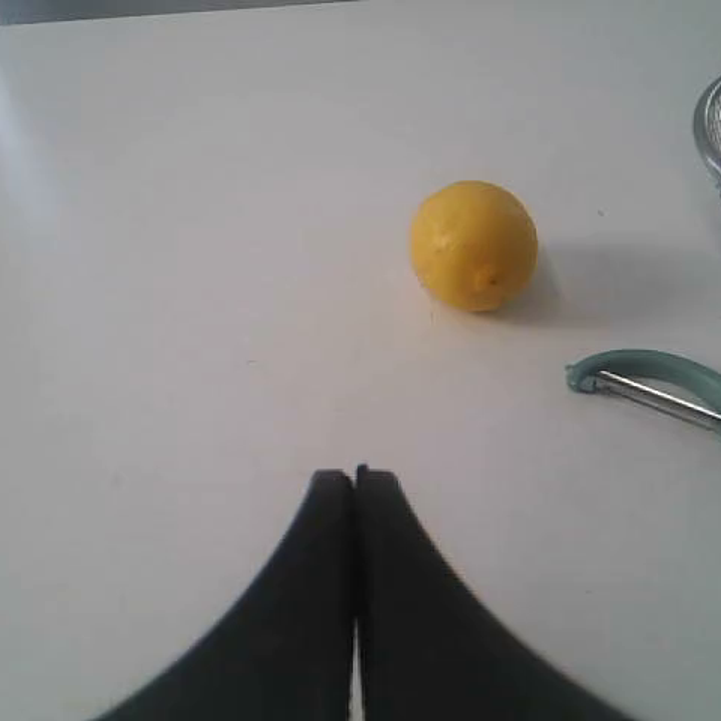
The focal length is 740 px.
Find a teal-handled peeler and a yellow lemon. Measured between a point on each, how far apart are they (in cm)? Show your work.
Teal-handled peeler: pixel (706, 410), depth ≈ 27.1 cm
Yellow lemon: pixel (473, 248), depth ≈ 29.1 cm
Gap in the image plane ≈ 10.1 cm
Depth gap = 29.1 − 27.1 = 2.0 cm
Straight-line distance = √(gap in the image plane² + depth gap²) = √(10.1² + 2.0²) = 10.3 cm
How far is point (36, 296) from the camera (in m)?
0.360
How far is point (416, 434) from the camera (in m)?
0.281
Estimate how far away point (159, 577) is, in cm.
24.4
